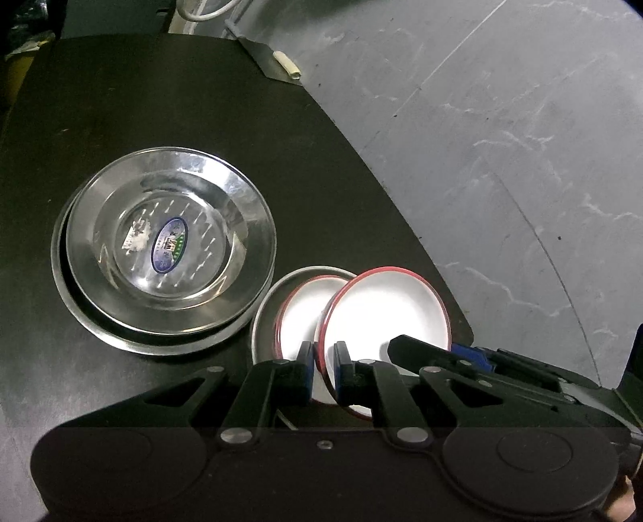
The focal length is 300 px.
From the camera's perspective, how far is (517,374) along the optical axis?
16.3 centimetres

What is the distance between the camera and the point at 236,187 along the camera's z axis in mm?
240

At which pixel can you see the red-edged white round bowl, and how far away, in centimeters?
(386,309), 18.2 centimeters

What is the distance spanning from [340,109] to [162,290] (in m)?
0.411

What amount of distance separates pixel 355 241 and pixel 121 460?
313mm

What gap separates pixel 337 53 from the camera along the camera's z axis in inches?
16.23

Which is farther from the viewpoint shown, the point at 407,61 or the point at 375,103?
the point at 375,103

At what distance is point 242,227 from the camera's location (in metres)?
0.235

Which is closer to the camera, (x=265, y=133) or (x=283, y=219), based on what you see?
(x=283, y=219)

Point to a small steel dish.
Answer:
(263,321)

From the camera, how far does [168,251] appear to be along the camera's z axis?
0.205 metres

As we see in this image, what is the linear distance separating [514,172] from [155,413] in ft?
1.289

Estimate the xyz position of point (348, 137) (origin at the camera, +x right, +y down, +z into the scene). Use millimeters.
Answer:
(39, -226, 454)

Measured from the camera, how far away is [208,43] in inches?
16.13

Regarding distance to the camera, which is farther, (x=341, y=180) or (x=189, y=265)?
(x=341, y=180)

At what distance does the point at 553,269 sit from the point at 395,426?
13.63 inches

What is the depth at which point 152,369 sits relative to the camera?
0.167 metres

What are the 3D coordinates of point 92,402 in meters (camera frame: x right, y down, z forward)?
(-0.145, 0.079, 0.133)

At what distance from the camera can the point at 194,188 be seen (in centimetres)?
23.1
